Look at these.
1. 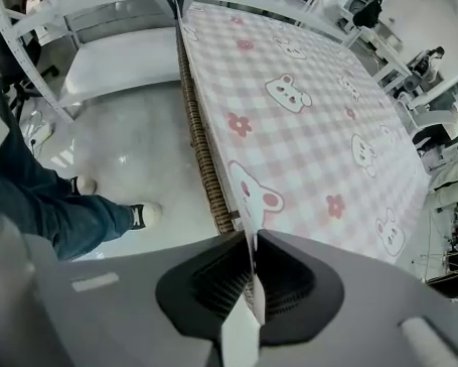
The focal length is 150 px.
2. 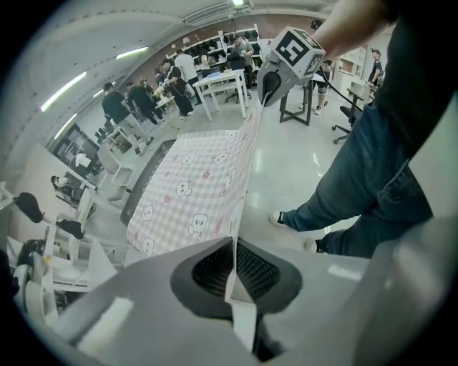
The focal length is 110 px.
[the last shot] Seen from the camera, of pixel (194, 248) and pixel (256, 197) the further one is pixel (256, 197).
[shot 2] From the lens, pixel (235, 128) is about 1691 mm away.
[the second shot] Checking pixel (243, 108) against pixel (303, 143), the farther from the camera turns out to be pixel (243, 108).
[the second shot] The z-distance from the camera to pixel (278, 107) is 1782 mm.
